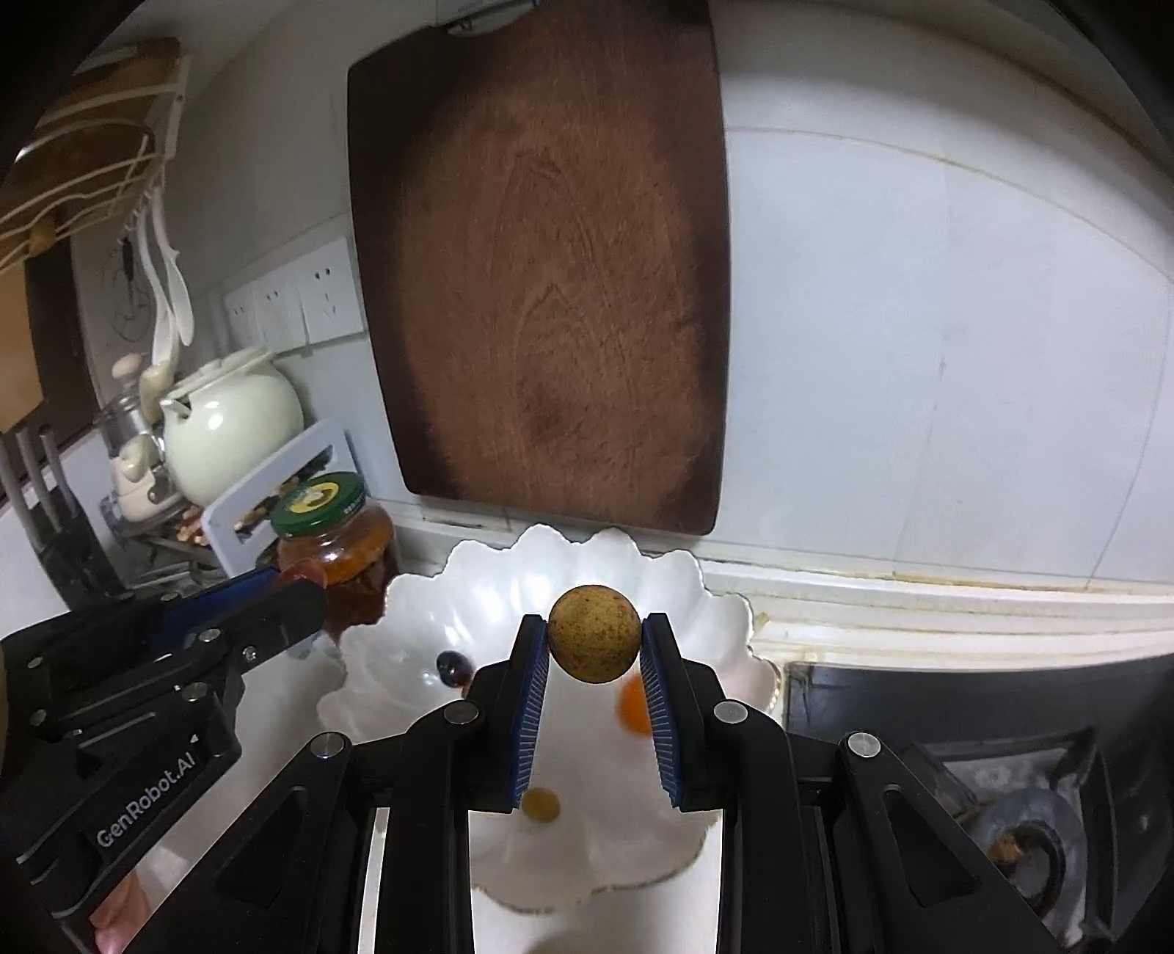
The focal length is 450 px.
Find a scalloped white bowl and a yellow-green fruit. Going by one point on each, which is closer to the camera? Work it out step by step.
Scalloped white bowl: pixel (617, 833), depth ≈ 21.0 cm
Yellow-green fruit: pixel (593, 627), depth ≈ 11.3 cm
Depths: 11.3 < 21.0
Closer to the camera: yellow-green fruit
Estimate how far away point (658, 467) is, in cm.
29.1
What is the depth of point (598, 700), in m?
0.299
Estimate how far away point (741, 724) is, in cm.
7.3
